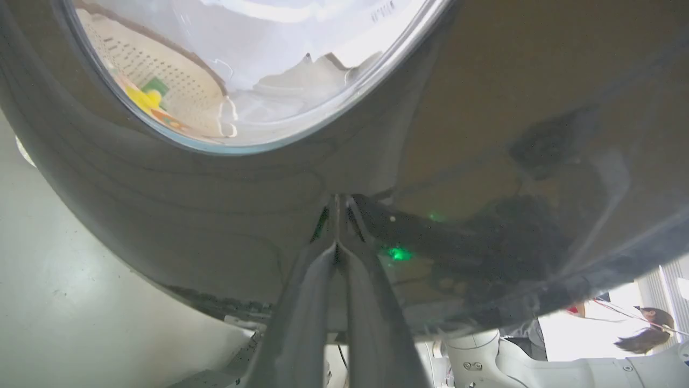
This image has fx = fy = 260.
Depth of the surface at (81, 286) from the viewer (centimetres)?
~39.0 cm
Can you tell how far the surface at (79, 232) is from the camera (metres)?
~0.396 m
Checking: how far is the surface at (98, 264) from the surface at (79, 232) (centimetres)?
~6.0 cm
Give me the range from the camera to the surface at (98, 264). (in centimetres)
~41.2 cm
